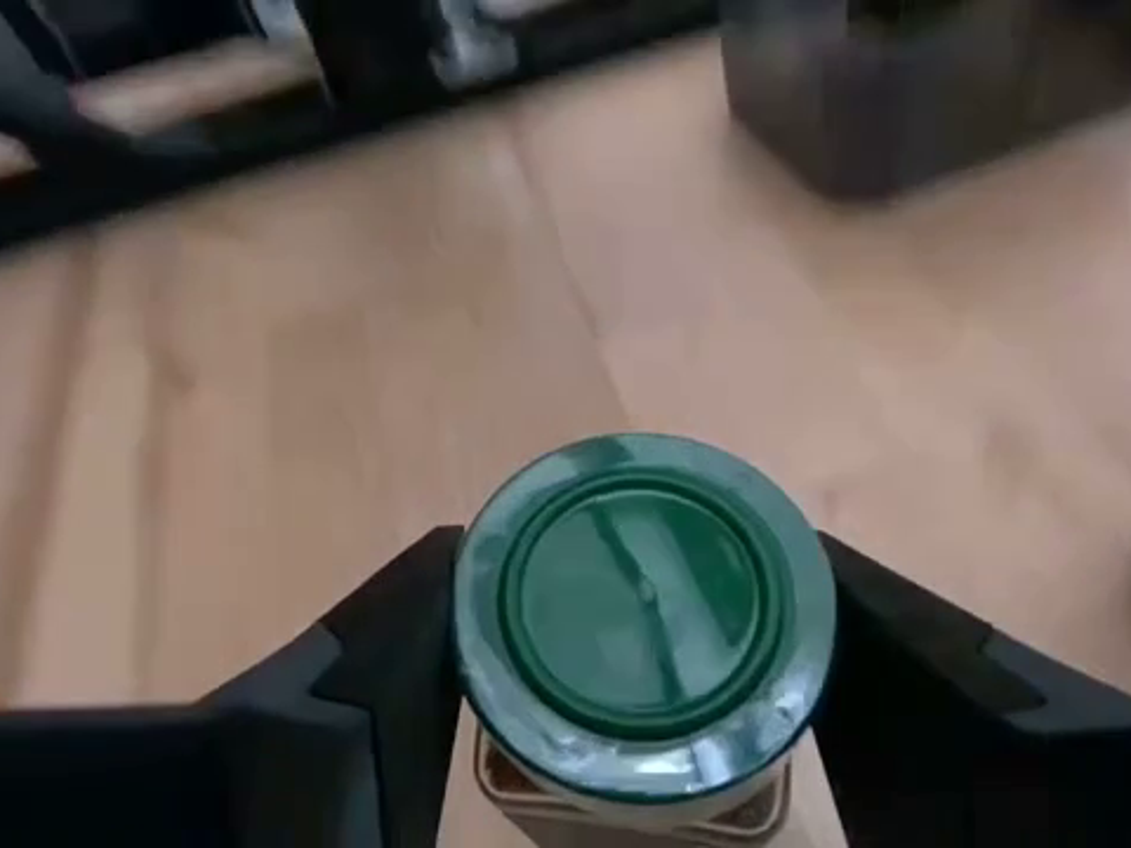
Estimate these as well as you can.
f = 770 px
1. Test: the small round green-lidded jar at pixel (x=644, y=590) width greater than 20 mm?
yes
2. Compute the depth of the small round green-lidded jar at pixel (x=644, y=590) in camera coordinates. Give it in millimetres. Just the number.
88
